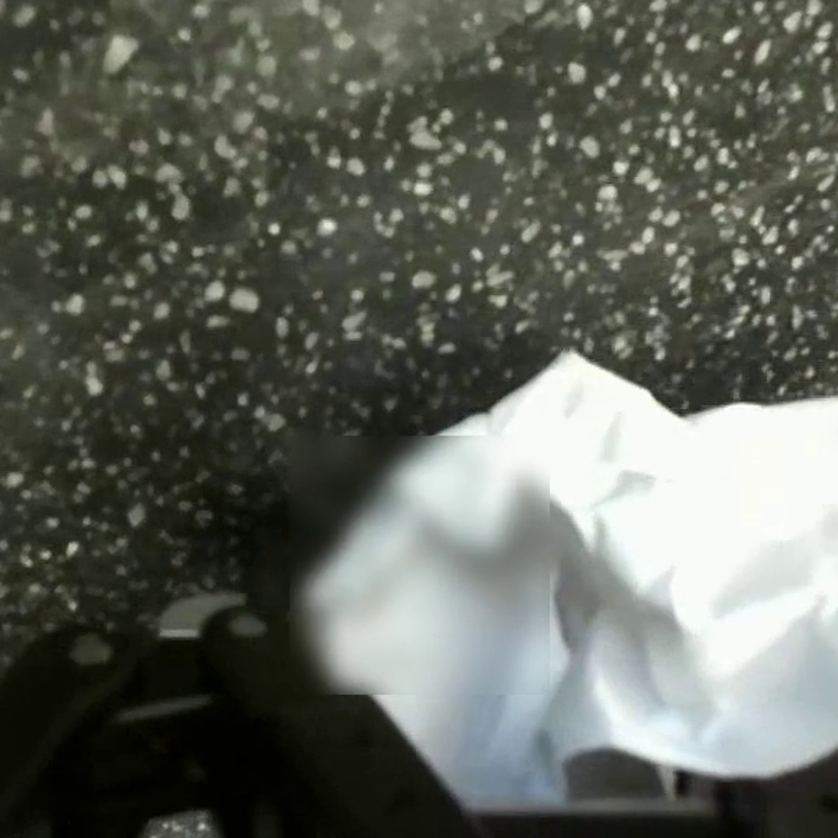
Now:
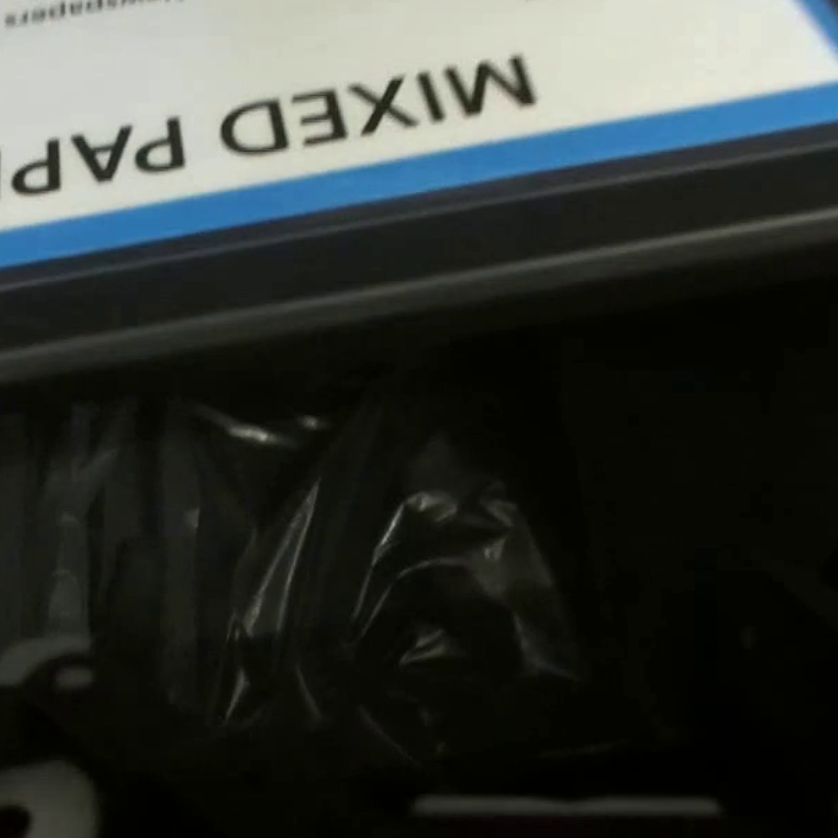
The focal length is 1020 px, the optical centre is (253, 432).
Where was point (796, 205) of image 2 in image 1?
out of view
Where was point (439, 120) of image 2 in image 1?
out of view
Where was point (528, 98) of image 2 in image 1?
out of view
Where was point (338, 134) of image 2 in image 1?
out of view
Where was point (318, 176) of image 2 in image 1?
out of view
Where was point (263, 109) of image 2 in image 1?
out of view
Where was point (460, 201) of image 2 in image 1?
out of view
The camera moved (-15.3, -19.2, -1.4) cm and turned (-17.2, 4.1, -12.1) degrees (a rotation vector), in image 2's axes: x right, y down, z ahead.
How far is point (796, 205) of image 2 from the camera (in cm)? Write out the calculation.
Same point in image 1: out of view, so can't triangulate
Depth by eye ≈ 20.8 cm
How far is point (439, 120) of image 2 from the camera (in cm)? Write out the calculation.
Same point in image 1: out of view, so can't triangulate
Depth by eye ≈ 22.9 cm
